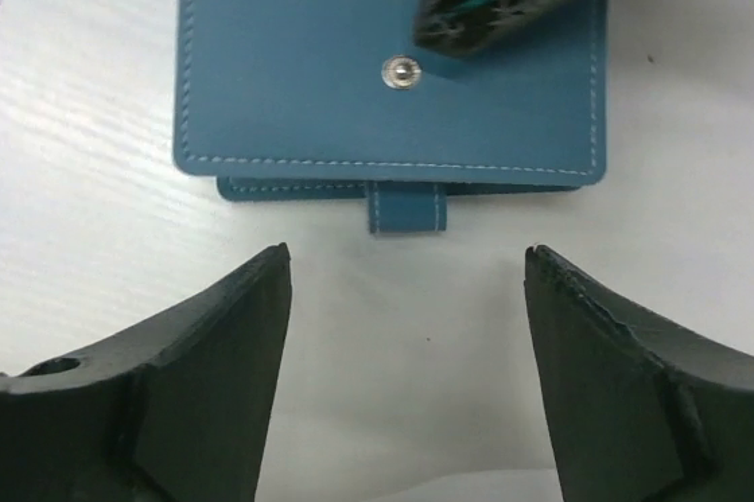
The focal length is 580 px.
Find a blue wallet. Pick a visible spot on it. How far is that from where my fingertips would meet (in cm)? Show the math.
Where the fingertips would meet: pixel (405, 256), depth ≈ 15.0 cm
Blue wallet: pixel (329, 113), depth ≈ 14.1 cm
Forward = object depth − fingertip depth = 14.1 − 15.0 = -0.9 cm
Right of the fingertips ≈ -1.8 cm
Down from the fingertips ≈ -3.5 cm
Straight-line distance = √(forward² + right² + down²) = √((-0.9)² + (-1.8)² + (-3.5)²) = 4.0 cm
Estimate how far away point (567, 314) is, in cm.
10.8
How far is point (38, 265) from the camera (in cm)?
16.0
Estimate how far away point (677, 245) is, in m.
0.179
